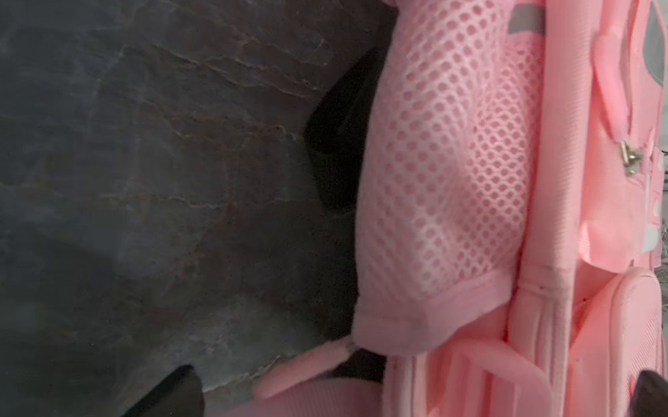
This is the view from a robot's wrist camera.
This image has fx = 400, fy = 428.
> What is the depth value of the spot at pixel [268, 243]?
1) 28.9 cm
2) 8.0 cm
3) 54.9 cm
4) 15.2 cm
4
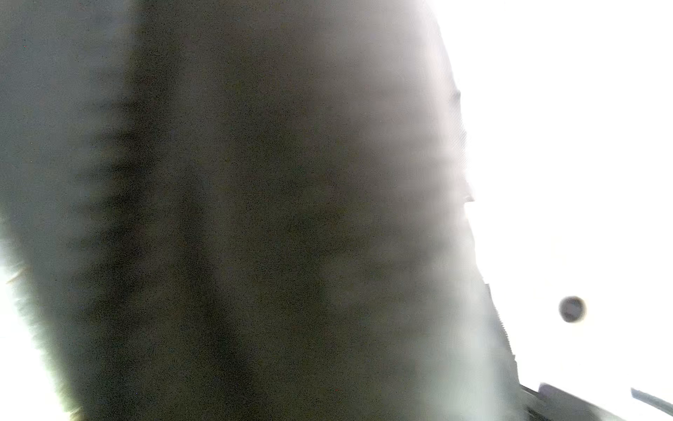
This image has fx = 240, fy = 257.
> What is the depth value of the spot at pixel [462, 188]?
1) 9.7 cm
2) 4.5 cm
2
